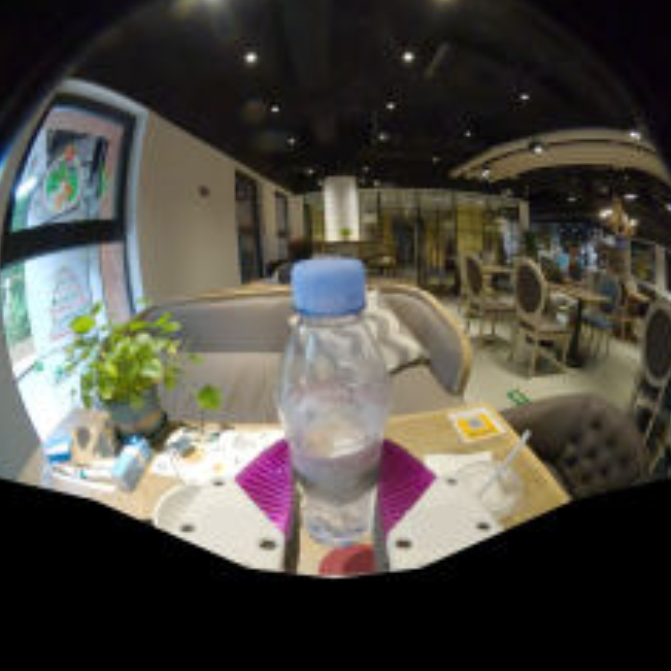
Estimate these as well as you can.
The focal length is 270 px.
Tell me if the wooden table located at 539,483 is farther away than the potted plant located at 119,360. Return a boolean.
False
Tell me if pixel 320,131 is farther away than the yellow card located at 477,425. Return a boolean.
True
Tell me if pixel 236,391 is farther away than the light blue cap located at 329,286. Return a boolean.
True
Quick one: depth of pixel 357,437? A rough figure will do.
9 centimeters
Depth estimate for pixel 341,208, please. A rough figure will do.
475 centimeters
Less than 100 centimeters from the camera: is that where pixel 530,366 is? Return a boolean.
False
